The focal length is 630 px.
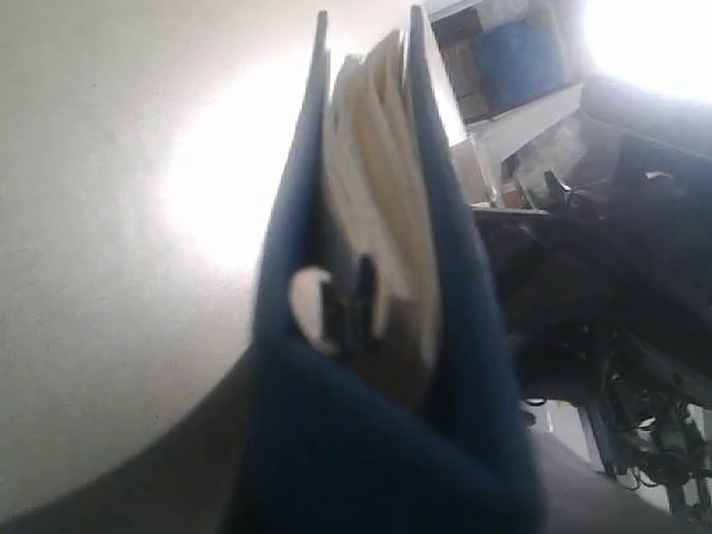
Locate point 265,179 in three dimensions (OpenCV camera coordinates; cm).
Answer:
(-5.5, -5.3, 38.1)

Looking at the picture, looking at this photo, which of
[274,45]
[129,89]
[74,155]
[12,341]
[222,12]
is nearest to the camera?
[12,341]

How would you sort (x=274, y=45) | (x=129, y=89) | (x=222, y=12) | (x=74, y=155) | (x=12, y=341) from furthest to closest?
(x=274, y=45) > (x=222, y=12) > (x=129, y=89) > (x=74, y=155) > (x=12, y=341)

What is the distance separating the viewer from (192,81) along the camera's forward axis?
334 millimetres

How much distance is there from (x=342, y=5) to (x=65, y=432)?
0.668 metres

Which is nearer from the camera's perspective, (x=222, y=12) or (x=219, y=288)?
(x=219, y=288)

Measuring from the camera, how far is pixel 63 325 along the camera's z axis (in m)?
0.203

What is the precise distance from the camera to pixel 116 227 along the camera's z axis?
0.792ft

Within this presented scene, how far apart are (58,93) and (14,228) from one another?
0.210 feet

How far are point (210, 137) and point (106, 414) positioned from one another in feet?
0.558

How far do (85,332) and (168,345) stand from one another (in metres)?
0.042

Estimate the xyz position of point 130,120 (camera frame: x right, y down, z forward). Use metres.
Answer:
(-0.096, -0.063, 0.271)

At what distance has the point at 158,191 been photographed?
0.899 feet

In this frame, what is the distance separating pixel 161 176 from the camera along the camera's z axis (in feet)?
0.918

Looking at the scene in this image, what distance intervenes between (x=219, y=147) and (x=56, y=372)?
6.88 inches

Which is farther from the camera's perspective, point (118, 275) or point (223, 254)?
point (223, 254)

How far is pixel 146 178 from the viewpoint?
0.882 ft

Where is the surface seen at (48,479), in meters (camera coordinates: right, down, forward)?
(-0.086, 0.059, 0.182)

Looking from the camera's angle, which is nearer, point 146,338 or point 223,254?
point 146,338

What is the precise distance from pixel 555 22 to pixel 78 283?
4.374 metres

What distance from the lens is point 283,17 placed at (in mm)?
520

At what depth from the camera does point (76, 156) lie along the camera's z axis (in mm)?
233

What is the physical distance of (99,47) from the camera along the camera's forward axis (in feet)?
0.875
